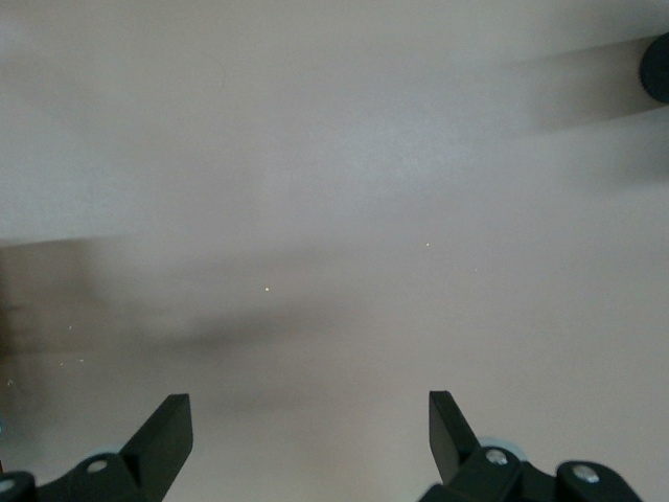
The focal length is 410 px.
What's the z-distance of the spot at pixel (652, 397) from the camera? Approximately 62.4 centimetres.
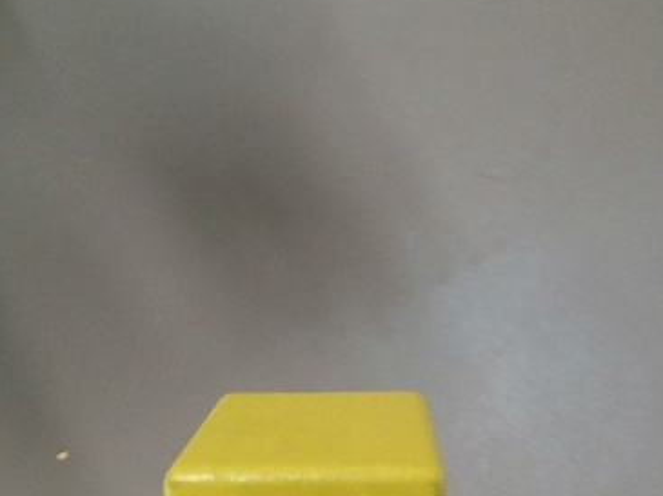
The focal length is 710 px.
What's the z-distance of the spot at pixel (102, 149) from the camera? Approximately 40.8 centimetres.
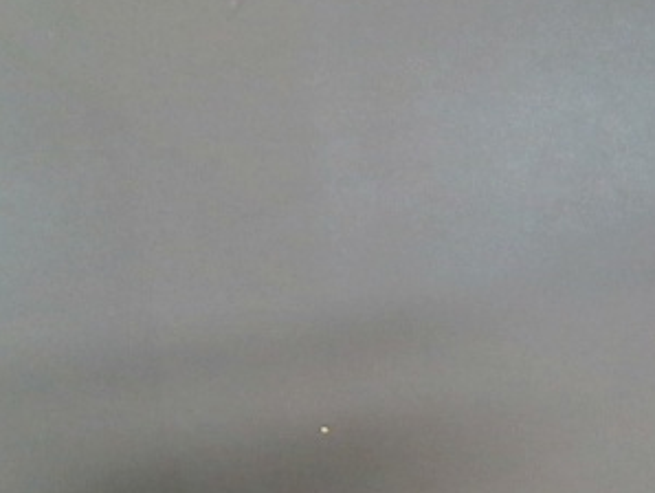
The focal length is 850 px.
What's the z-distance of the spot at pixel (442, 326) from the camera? Approximately 58.7 centimetres.
